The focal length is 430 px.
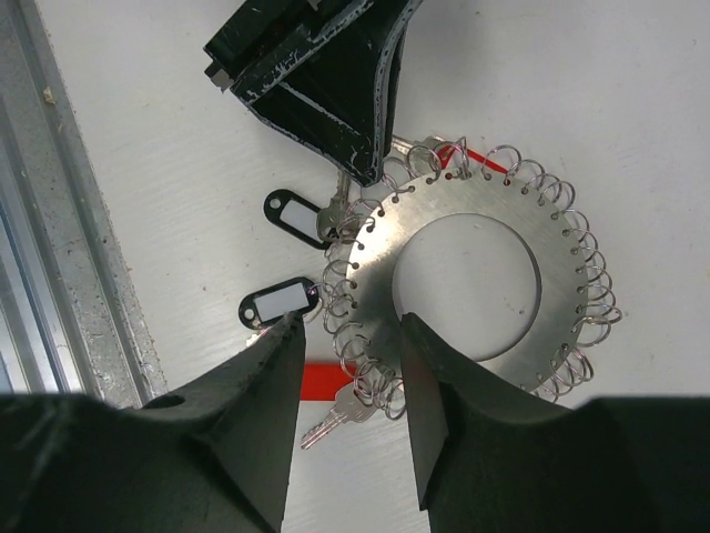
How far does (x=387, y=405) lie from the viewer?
25.2 cm

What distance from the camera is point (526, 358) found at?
0.251m

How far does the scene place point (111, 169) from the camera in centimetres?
25.9

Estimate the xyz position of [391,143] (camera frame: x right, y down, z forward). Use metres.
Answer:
(0.019, -0.069, 0.238)

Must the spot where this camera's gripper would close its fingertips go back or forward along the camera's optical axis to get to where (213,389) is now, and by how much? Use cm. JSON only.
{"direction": "back", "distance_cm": 6.9}

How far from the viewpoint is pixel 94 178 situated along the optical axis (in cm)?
26.1

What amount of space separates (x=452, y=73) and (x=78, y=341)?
0.278 m

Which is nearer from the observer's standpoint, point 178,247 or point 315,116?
point 315,116

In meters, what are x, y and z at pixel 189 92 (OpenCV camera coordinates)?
(-0.102, -0.107, 0.261)

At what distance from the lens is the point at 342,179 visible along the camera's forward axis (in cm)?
25.6

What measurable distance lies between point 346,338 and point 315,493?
0.304 ft

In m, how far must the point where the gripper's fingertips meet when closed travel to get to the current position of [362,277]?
0.105

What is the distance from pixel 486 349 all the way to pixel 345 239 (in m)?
0.105

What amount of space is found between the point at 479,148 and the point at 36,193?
0.891 feet

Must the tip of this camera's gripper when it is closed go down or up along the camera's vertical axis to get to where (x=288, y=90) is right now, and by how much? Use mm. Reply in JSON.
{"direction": "up", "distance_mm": 96}

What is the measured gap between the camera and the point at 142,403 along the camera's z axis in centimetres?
25.7

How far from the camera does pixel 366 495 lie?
0.251 m

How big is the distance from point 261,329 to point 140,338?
0.242 ft

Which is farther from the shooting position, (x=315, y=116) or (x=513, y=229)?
(x=513, y=229)

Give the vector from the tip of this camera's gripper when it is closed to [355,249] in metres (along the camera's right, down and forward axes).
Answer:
(0.001, -0.029, 0.103)

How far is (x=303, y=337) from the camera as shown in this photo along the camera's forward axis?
5.62 inches

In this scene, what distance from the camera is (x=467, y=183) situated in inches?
10.10

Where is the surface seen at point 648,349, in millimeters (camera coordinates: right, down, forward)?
(173, 47, 253)

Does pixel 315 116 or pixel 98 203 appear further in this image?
pixel 98 203

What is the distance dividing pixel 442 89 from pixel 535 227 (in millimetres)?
100
